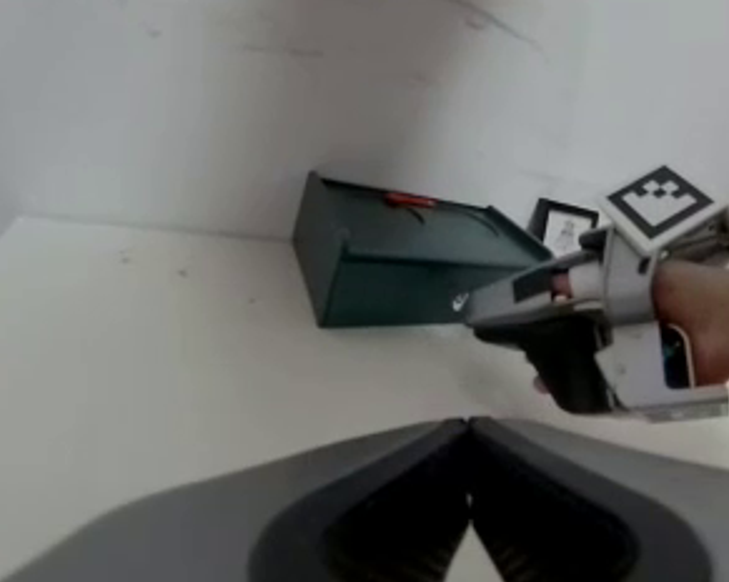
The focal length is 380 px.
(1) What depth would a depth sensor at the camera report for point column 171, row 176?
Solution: 32.8 cm
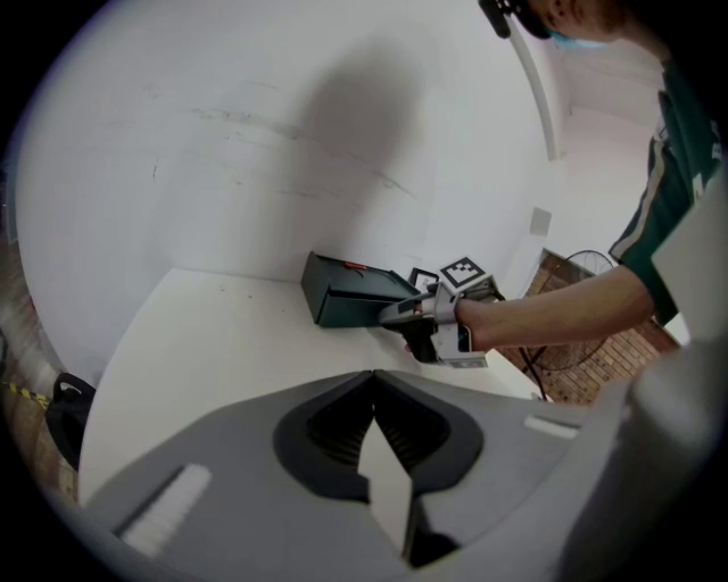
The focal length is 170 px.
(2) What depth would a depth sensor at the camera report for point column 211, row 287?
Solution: 23.5 cm
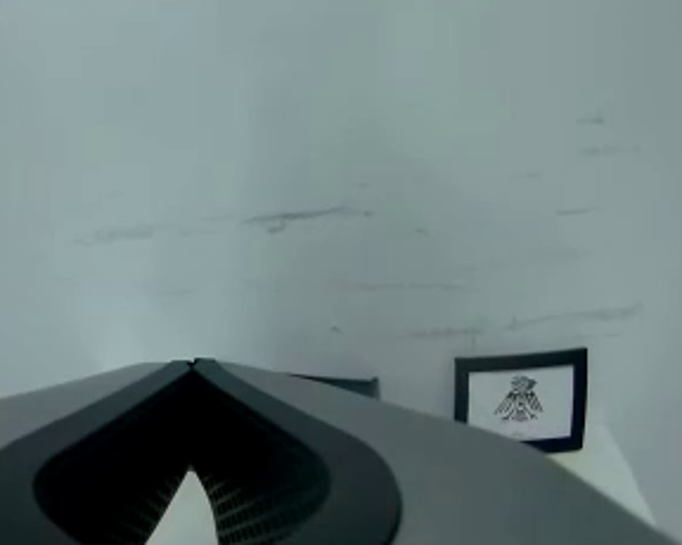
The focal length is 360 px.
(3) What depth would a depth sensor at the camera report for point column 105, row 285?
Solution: 53.6 cm
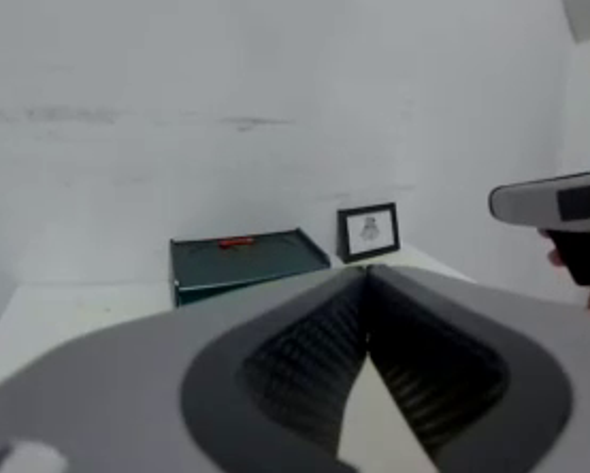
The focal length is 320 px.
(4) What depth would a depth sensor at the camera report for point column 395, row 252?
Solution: 72.8 cm
